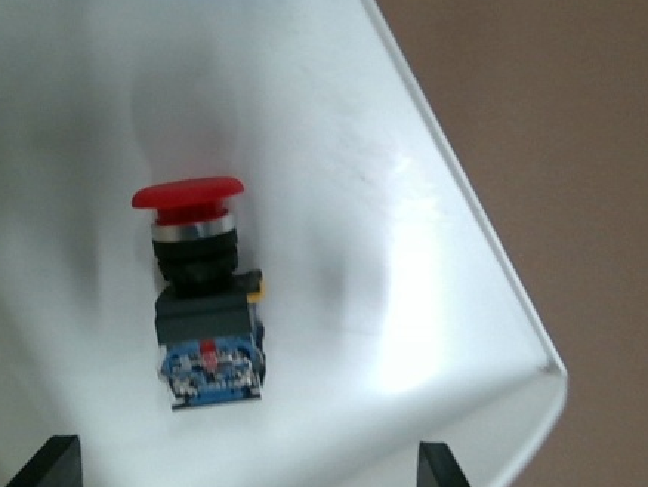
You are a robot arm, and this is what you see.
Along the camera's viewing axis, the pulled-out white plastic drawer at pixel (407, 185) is 22.2 centimeters out.
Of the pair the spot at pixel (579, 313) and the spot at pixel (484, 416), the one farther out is the spot at pixel (579, 313).
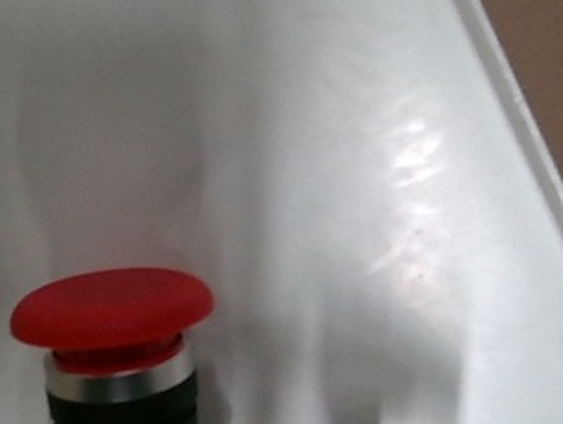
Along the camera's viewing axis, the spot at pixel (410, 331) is 17.0 centimeters out.
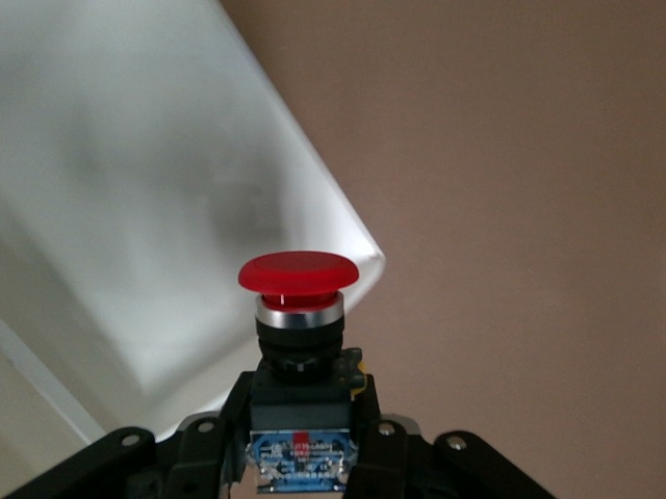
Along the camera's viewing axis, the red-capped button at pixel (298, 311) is 12.5 centimeters out.
